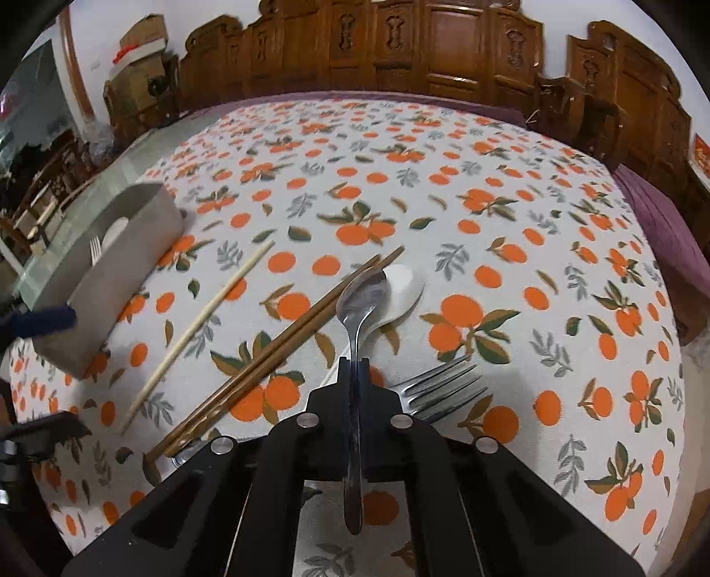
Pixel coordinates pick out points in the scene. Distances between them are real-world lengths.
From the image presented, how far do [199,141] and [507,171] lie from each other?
55.1 centimetres

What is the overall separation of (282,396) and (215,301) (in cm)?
8.8

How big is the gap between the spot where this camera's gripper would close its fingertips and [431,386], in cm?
4.2

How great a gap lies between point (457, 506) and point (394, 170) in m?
0.281

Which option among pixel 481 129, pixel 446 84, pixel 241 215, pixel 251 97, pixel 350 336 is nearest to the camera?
pixel 350 336

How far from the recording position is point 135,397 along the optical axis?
0.139 metres

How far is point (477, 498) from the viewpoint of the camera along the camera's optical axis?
0.053 metres

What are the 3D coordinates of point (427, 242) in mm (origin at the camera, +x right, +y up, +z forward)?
(55, 43, 197)

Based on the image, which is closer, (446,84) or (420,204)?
(420,204)

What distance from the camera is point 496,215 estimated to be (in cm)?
21.1

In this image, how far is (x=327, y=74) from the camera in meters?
0.918

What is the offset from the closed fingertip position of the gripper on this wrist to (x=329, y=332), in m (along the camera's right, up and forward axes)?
(-0.015, 0.017, 0.031)

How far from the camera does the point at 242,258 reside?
0.204 meters

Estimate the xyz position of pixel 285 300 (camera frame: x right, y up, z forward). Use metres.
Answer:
(-0.045, 0.000, 0.176)

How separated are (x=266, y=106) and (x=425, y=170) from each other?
1.623ft

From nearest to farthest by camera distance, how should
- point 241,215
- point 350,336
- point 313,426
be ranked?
point 313,426
point 350,336
point 241,215

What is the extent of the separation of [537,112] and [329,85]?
2.885 feet

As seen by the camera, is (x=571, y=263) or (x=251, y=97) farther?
(x=251, y=97)

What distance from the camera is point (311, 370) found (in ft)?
0.483

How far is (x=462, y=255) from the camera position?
187 mm

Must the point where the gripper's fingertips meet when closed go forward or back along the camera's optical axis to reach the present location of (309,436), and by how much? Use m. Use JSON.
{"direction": "back", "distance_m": 0.054}

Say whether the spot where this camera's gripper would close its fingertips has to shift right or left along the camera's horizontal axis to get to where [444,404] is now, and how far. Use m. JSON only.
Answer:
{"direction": "right", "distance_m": 0.046}

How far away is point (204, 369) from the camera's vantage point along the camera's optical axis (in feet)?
0.494

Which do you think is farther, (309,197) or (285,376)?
(309,197)

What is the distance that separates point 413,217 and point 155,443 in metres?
0.254

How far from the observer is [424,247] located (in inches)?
7.62

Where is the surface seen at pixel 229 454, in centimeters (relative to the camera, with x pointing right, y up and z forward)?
(-3.5, -4.4, 6.2)
